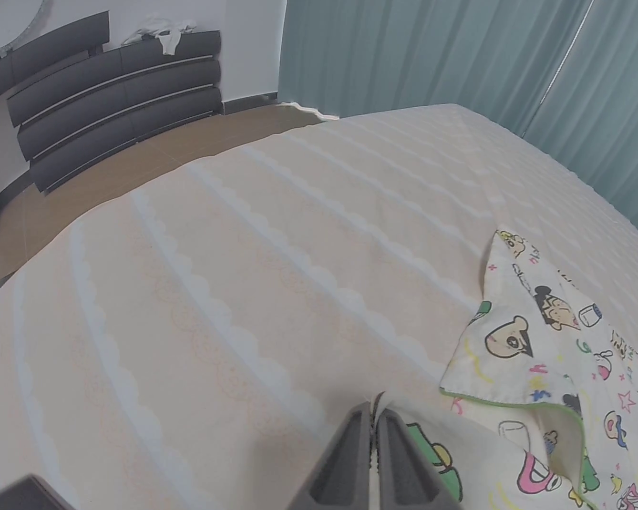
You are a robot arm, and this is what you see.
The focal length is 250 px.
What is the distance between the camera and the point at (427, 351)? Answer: Seen from the camera, the point at (427, 351) lies at a depth of 0.151 m.
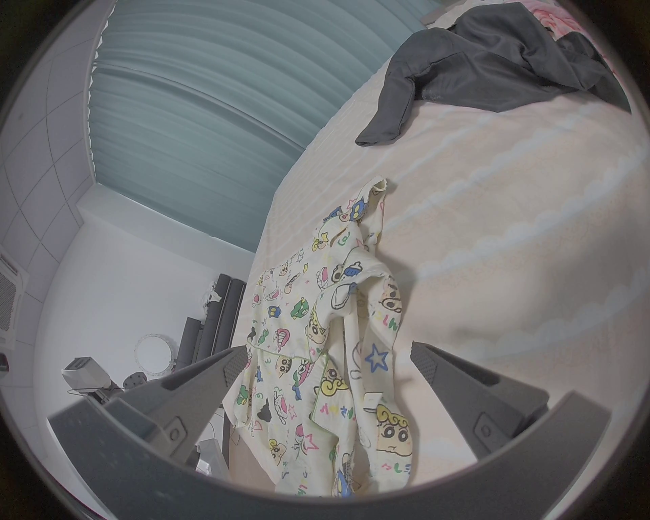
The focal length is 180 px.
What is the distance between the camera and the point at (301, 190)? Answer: Seen from the camera, the point at (301, 190) lies at a depth of 0.649 m.
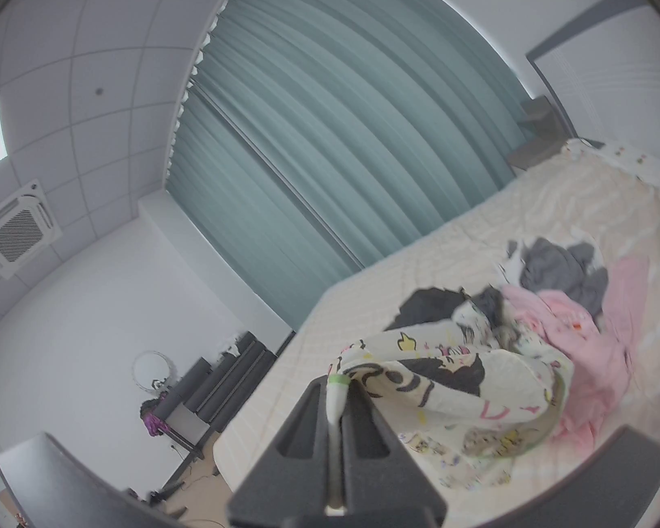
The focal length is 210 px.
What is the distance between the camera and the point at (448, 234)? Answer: Seen from the camera, the point at (448, 234) lies at a depth of 0.951 m.
